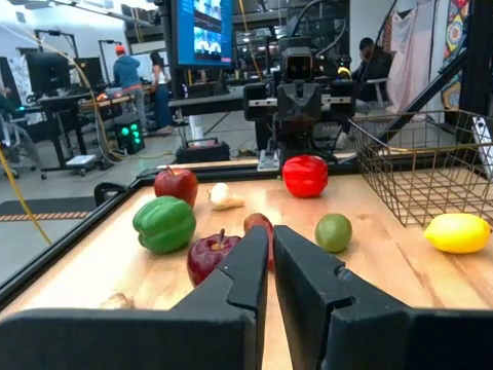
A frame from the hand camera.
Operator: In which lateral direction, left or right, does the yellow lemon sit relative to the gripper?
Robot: right
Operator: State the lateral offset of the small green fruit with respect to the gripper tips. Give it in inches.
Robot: 4.4 to the right
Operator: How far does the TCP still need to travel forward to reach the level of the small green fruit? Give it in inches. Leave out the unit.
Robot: 11.8
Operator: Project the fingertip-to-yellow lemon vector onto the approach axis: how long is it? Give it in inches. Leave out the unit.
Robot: 10.5
